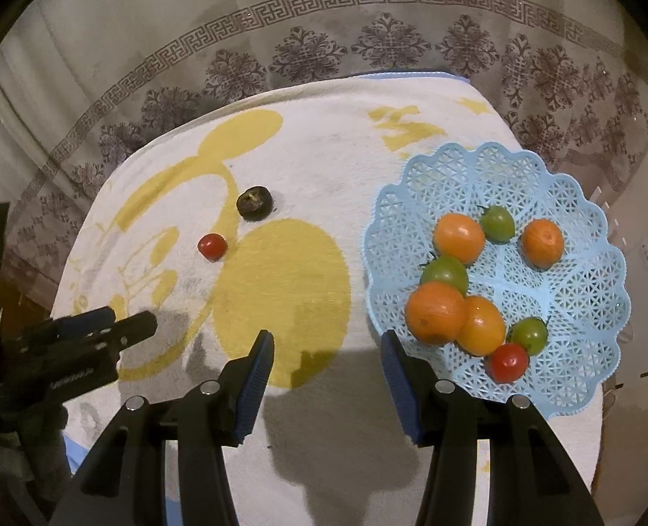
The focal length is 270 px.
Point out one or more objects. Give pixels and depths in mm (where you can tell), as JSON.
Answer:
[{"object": "light blue lattice basket", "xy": [587, 290]}, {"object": "patterned lace cloth", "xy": [328, 44]}, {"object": "tomato", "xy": [212, 247], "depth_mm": 249}, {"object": "dark fruit", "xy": [255, 204], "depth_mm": 257}]

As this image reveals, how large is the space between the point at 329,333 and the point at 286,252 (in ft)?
0.285

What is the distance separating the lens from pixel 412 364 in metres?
0.090

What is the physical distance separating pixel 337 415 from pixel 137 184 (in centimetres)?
47.9

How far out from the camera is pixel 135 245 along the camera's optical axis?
31.0 centimetres

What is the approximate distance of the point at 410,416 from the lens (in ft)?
0.235

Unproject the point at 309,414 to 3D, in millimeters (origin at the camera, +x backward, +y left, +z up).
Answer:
(-173, 11, -112)

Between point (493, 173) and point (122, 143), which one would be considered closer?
point (493, 173)

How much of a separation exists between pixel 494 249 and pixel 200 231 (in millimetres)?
305

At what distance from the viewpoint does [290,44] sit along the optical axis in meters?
0.350

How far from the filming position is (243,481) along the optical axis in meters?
0.154

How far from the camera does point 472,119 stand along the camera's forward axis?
25.9cm

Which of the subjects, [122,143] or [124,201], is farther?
[122,143]

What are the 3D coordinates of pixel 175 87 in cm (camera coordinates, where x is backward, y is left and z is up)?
(-39.4, 30.6, 36.5)

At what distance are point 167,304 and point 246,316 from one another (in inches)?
4.25

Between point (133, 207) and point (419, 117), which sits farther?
point (133, 207)

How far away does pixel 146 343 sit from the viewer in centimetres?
23.6

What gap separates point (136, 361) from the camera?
0.228 m
